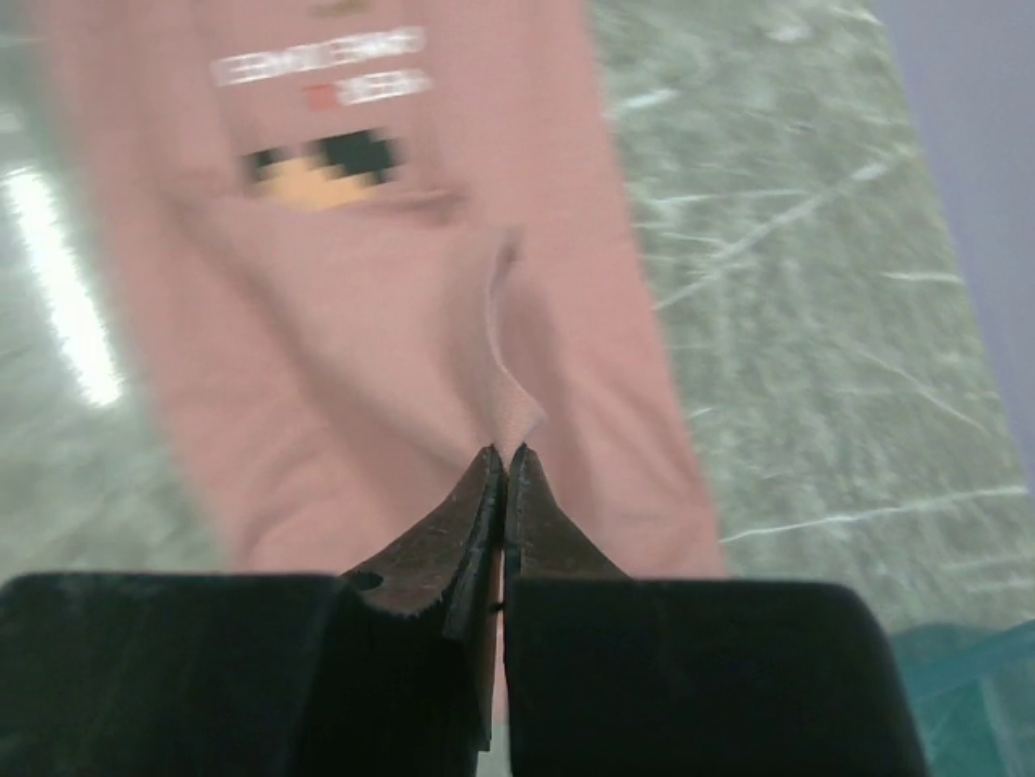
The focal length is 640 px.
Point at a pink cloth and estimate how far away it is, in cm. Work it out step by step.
Location: (343, 327)
Edges: (140, 349), (628, 221)
Span in the image = sqrt((628 - 140)^2 + (349 - 221)^2) = 505 px
Physical span ≈ 25.0 cm
Distance = focal length * physical span / span in the image = 640 * 25.0 / 505 = 31.7 cm
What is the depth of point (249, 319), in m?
0.30
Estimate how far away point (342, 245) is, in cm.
31.0
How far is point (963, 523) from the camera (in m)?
0.41
